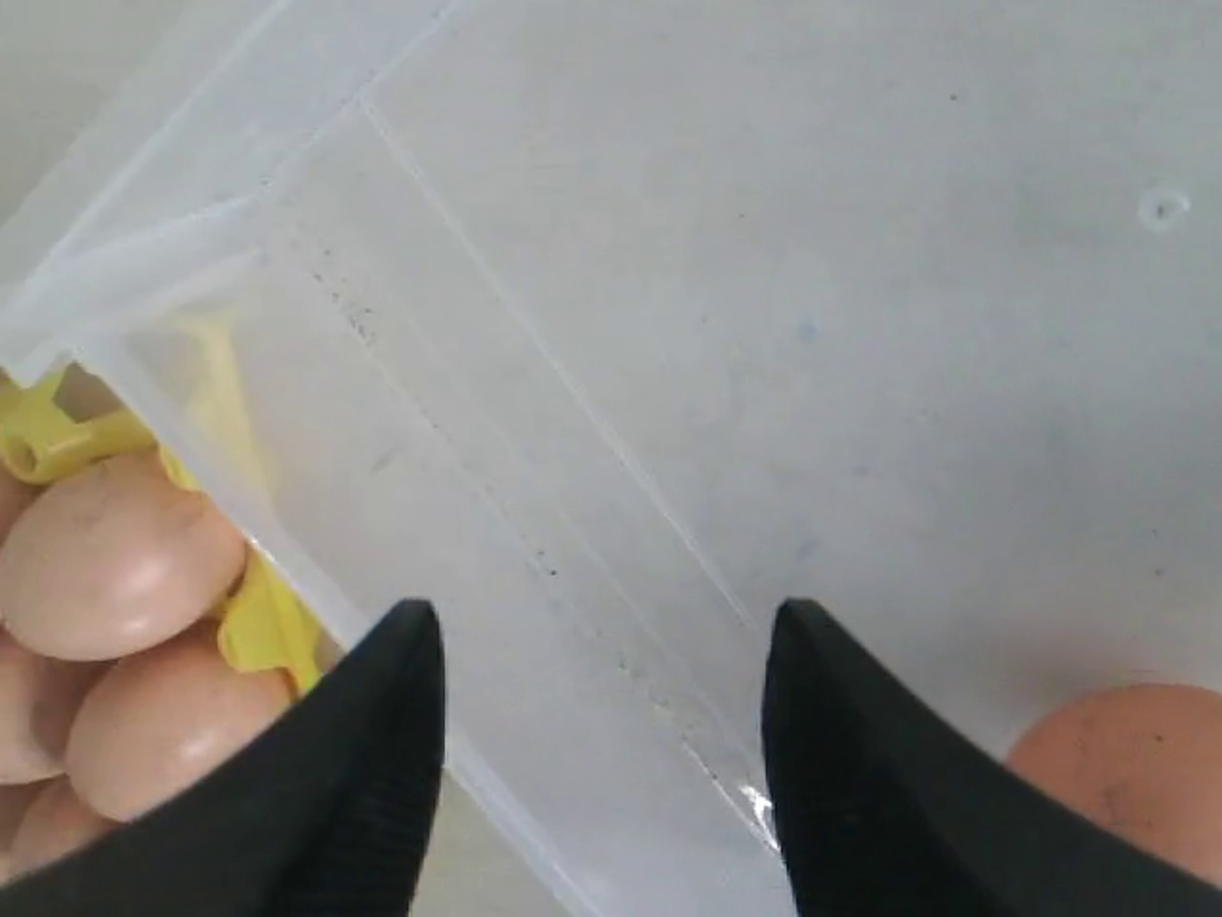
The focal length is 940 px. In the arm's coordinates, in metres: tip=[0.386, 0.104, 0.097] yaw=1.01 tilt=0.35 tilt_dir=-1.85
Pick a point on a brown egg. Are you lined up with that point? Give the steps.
Brown egg: pixel (121, 558)
Where the gripper would land: (755, 377)
Gap right in the image ≈ -0.123 m
Gap up in the image ≈ -0.038 m
Image right, in the arm's axes = (cos(yaw), sin(yaw)) = (cos(1.01), sin(1.01)) = (0.532, 0.847)
Image up, in the arm's axes = (-sin(yaw), cos(yaw)) = (-0.847, 0.532)
Move = gap right × image right + gap up × image up = -0.123 × (0.532, 0.847) + (-0.038) × (-0.847, 0.532) = (-0.033, -0.124) m
Goal = tip + move = (0.386, 0.104) + (-0.033, -0.124) = (0.353, -0.020) m
Length of the move = √((-0.033)² + (-0.124)²) = 0.128 m
Lined up (within 0.02 m)? 0.128 ≥ 0.02, so no
